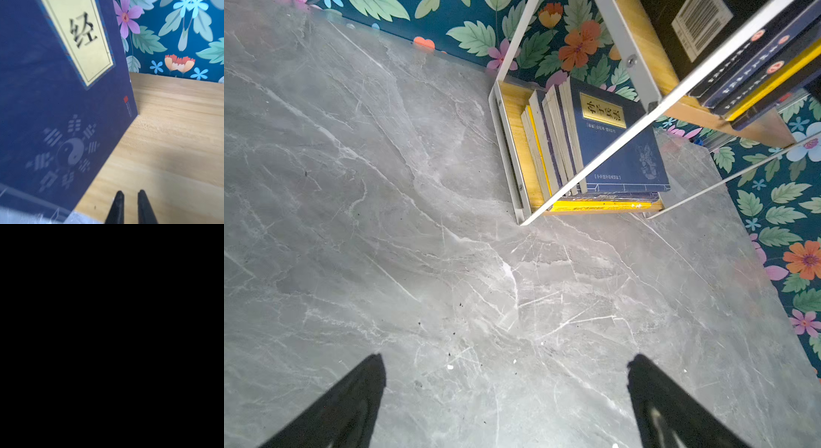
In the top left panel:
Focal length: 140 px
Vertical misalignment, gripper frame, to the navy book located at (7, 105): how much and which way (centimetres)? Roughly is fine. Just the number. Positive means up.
6
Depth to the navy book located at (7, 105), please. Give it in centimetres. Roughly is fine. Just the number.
7
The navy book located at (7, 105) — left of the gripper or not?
yep
